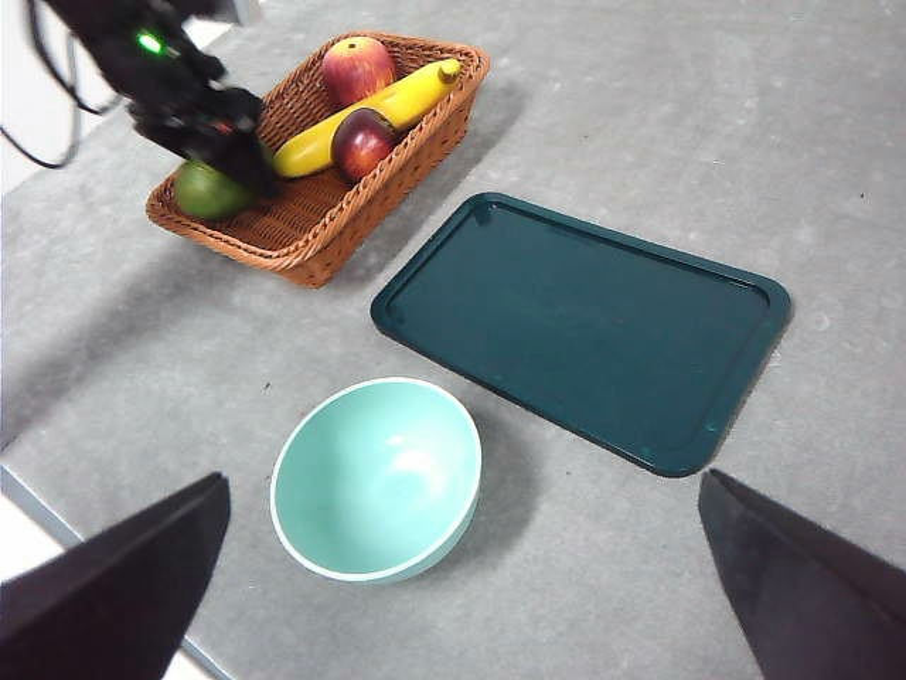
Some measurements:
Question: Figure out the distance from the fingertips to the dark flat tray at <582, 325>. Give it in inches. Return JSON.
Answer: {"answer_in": 13.2}

